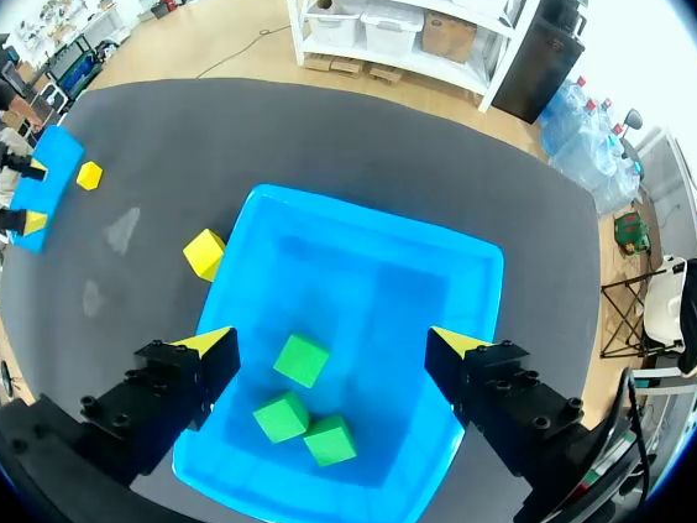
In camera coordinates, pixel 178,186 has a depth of 23.9 centimetres.
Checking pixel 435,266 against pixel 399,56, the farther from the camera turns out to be pixel 399,56.
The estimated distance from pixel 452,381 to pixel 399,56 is 144.1 centimetres.
